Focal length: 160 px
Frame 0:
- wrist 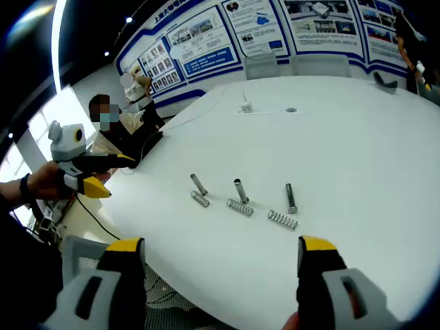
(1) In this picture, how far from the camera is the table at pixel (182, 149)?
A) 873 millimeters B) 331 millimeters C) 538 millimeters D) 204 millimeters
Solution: C) 538 millimeters
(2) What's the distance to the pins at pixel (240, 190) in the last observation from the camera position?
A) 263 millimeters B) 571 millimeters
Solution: A) 263 millimeters
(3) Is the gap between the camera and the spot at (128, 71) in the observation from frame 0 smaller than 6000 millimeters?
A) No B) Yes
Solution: B) Yes
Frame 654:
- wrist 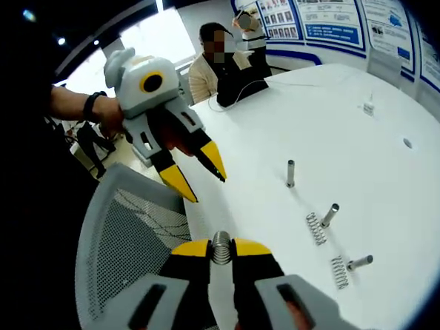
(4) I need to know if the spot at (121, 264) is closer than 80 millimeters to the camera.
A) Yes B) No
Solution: B) No
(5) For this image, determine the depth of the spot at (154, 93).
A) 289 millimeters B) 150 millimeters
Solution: B) 150 millimeters
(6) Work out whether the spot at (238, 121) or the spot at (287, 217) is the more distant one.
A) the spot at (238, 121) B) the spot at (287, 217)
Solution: A) the spot at (238, 121)
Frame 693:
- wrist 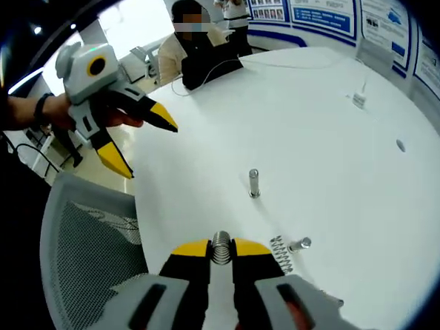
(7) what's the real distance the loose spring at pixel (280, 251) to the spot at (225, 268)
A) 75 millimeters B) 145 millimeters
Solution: A) 75 millimeters
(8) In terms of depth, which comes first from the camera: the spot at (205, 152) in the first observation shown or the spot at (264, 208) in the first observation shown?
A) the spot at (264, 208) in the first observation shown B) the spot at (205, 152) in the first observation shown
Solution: A) the spot at (264, 208) in the first observation shown
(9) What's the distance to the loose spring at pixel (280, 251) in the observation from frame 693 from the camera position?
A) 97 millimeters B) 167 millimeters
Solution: B) 167 millimeters
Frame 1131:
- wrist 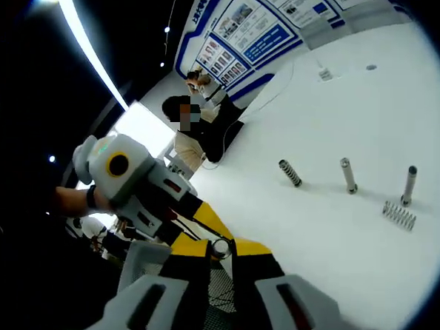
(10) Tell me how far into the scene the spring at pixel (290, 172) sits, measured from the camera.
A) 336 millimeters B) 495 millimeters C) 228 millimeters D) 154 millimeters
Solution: C) 228 millimeters
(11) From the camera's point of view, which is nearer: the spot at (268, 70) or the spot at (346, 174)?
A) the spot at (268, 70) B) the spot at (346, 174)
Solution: B) the spot at (346, 174)
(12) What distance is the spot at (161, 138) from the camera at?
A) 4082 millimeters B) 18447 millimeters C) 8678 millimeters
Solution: A) 4082 millimeters
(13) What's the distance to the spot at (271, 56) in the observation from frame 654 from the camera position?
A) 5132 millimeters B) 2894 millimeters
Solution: B) 2894 millimeters
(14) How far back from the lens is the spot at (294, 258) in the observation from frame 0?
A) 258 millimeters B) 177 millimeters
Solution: B) 177 millimeters
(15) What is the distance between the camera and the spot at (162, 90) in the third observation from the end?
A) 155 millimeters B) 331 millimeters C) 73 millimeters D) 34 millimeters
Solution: A) 155 millimeters
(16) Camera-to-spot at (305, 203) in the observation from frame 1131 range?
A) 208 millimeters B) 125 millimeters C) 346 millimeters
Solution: A) 208 millimeters
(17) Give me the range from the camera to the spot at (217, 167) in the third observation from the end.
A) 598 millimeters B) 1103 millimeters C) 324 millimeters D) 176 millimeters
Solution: D) 176 millimeters
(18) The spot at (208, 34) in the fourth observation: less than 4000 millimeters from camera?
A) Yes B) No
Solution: A) Yes
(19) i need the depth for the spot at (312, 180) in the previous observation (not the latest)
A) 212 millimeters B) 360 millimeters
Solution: A) 212 millimeters
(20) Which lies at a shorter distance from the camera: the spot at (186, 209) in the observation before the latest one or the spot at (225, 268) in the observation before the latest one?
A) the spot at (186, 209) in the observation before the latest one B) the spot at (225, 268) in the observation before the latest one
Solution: B) the spot at (225, 268) in the observation before the latest one
